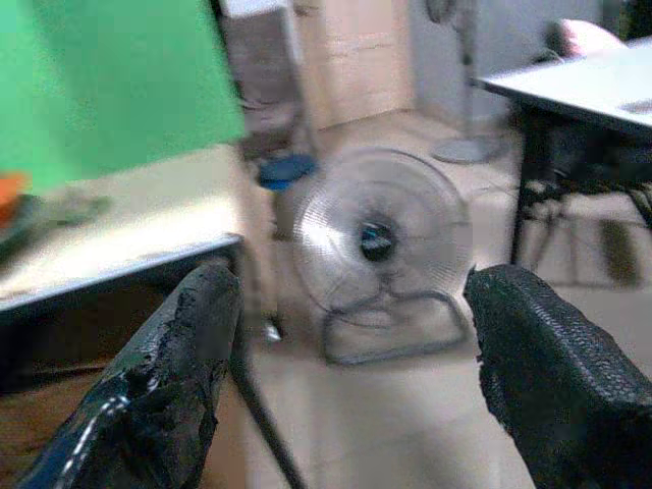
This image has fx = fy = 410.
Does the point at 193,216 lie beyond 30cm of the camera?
Yep.
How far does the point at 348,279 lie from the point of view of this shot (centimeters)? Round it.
About 103cm.
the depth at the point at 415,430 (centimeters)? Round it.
About 90cm.
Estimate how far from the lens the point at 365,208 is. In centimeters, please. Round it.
About 101cm.
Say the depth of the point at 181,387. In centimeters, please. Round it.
About 7cm.
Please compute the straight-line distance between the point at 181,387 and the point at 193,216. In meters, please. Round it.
About 0.42m.
